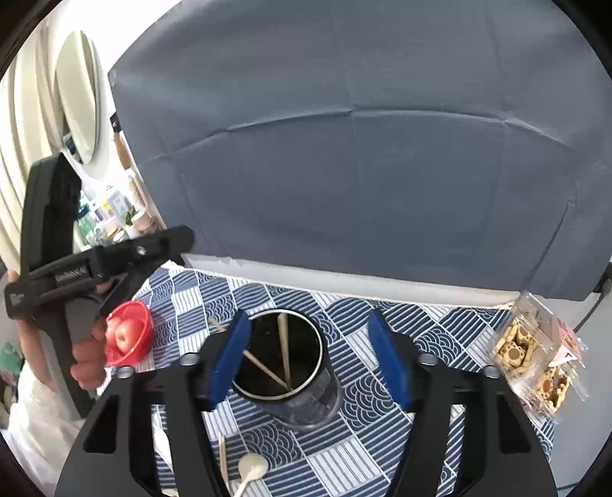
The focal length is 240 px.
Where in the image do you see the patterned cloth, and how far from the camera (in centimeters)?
(381,439), 23.2 centimeters

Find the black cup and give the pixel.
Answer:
[306, 397]

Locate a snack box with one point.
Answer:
[535, 352]

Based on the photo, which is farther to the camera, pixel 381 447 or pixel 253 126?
pixel 253 126

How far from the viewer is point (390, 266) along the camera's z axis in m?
0.416

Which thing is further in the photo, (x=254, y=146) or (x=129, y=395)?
(x=254, y=146)

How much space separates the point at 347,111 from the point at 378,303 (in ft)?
1.060

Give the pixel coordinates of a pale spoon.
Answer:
(251, 472)

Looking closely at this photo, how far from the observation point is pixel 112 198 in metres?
0.573

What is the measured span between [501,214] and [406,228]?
164mm

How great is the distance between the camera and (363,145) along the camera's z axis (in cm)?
28.9

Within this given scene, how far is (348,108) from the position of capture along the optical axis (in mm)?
261

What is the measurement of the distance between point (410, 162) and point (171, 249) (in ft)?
0.972

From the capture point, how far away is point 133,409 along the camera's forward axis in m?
0.046

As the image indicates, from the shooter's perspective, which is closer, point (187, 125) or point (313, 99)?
point (313, 99)

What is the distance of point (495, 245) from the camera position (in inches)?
11.63

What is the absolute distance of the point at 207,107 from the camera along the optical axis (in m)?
0.321

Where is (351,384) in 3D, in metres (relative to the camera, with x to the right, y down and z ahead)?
(0.069, 0.194, 0.309)

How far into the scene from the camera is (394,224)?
0.355 meters

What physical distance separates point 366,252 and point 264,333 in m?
0.246

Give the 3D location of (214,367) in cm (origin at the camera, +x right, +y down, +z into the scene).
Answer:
(-3.2, 4.0, 7.2)
